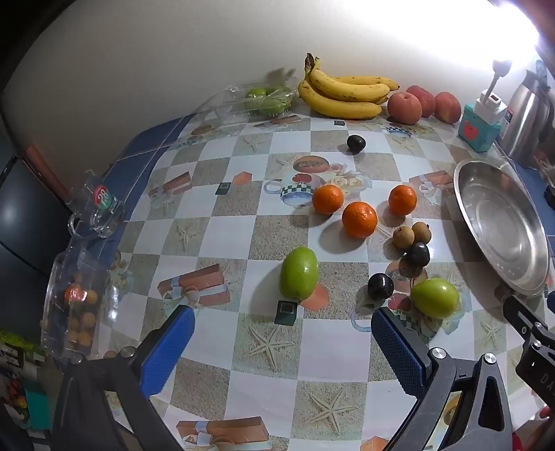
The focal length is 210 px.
Find the depth of the point at (339,172). Reply in plain English.
Close to 28.5 centimetres.
Where along the depth axis is the point at (165,386), counting from the camera? Reply in plain English.
It's roughly 17.7 centimetres from the lens.
Along the viewing direction, how far away is the point at (221,295)? Reply in plain English.
It's about 22.5 centimetres away.
